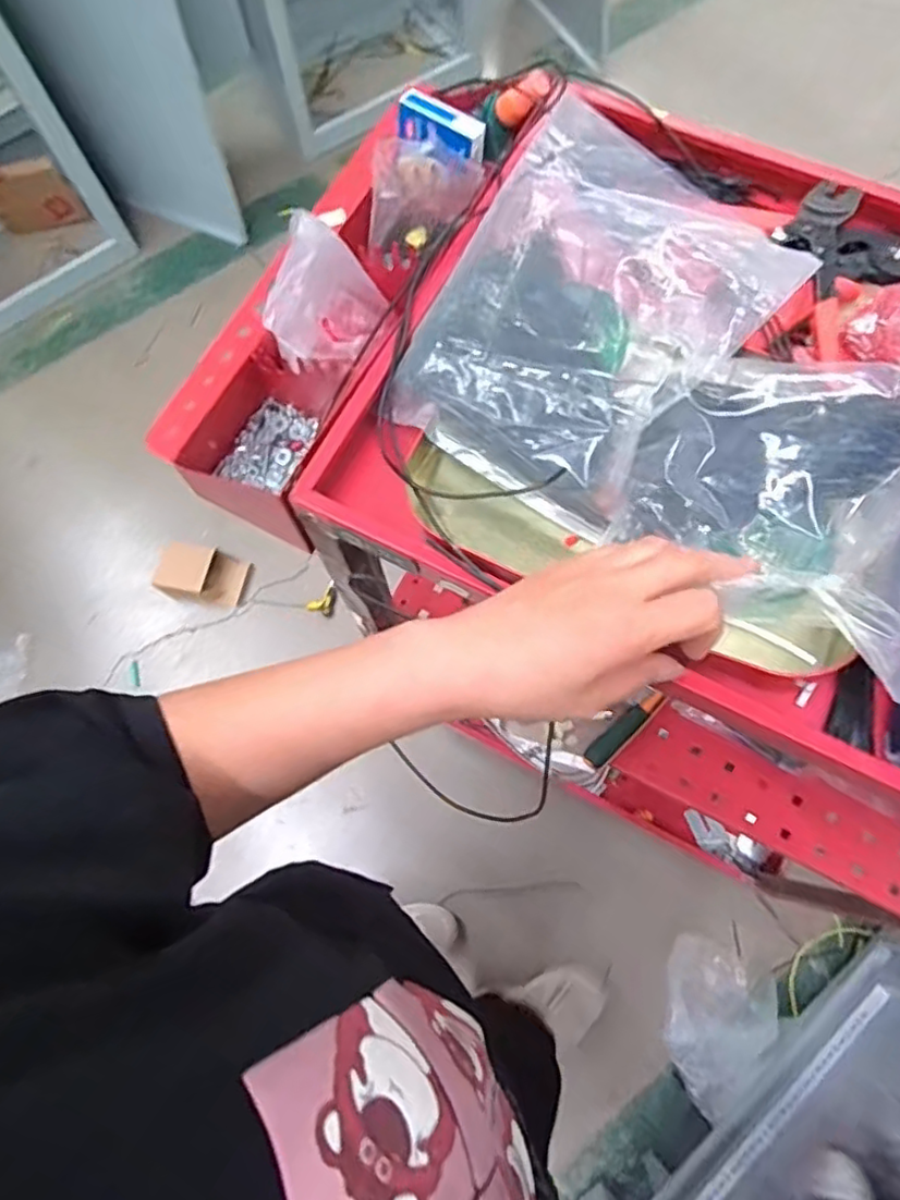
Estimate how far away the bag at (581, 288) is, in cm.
46.2
